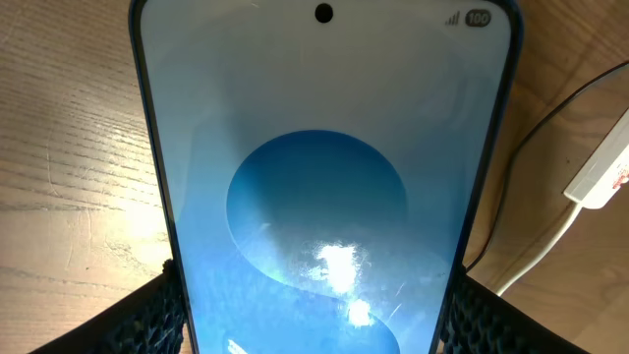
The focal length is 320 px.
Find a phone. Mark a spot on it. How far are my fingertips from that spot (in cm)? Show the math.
Where the fingertips would meet: pixel (314, 290), depth ≈ 9.5 cm
Phone: pixel (324, 103), depth ≈ 6.9 cm
Forward = object depth - fingertip depth = 6.9 - 9.5 = -2.6 cm
Right of the fingertips ≈ 0.3 cm
Down from the fingertips ≈ -5.0 cm
Distance = √(forward² + right² + down²) = √((-2.6)² + 0.3² + (-5.0)²) = 5.6 cm
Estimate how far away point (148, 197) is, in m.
0.231
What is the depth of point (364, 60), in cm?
6.6
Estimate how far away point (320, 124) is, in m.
0.071
